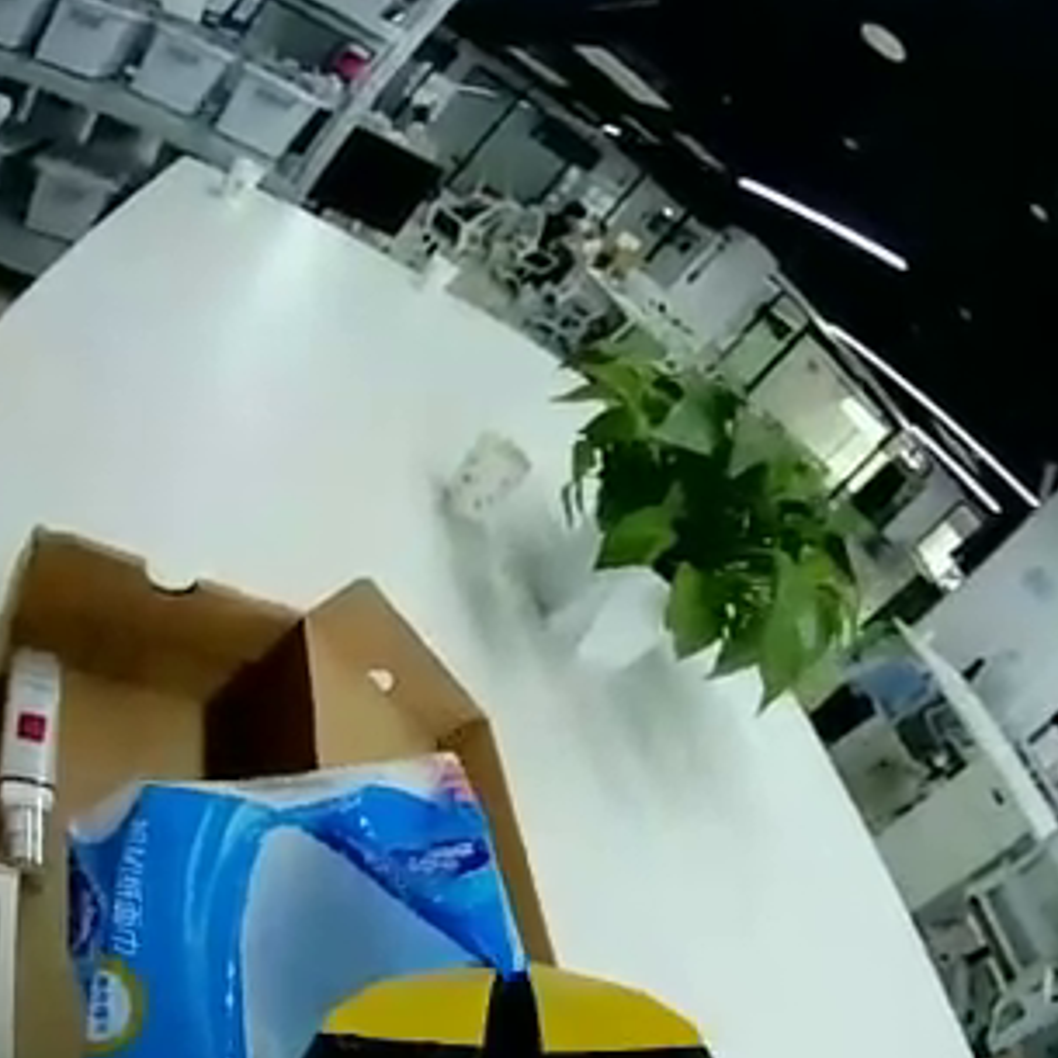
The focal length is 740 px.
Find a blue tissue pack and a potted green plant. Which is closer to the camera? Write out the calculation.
Blue tissue pack: pixel (234, 910), depth ≈ 11.7 cm
Potted green plant: pixel (695, 487), depth ≈ 61.5 cm
Depths: 11.7 < 61.5
Answer: blue tissue pack
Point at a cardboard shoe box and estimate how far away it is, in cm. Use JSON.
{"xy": [202, 685], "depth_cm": 39.3}
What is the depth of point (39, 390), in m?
0.478
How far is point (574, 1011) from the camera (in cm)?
9.2
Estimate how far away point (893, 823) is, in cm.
290.6
